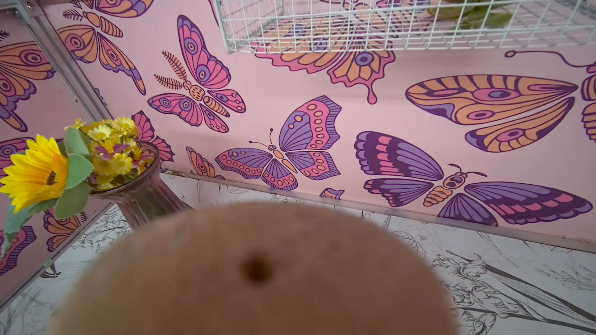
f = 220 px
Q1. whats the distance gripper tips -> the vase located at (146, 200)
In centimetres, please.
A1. 28

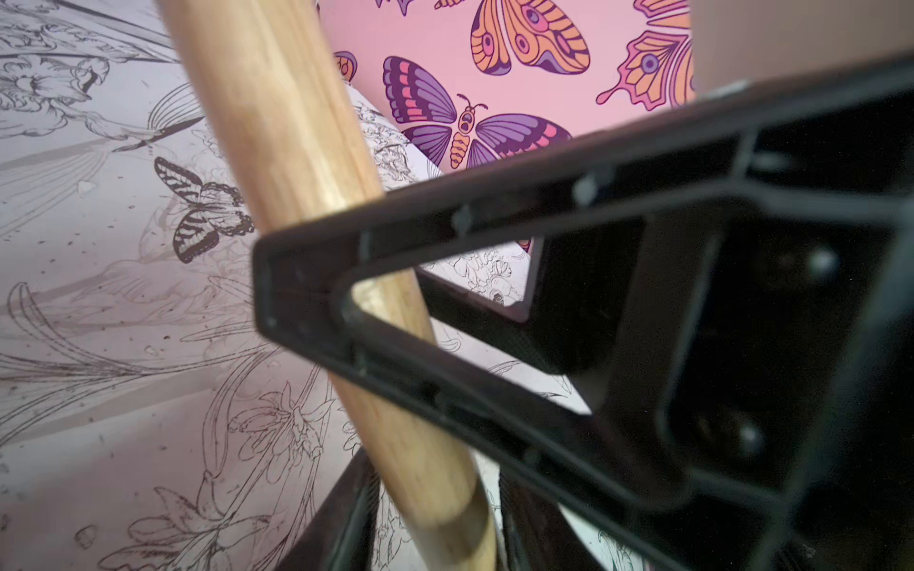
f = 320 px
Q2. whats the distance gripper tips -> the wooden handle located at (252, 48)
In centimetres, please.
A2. 10

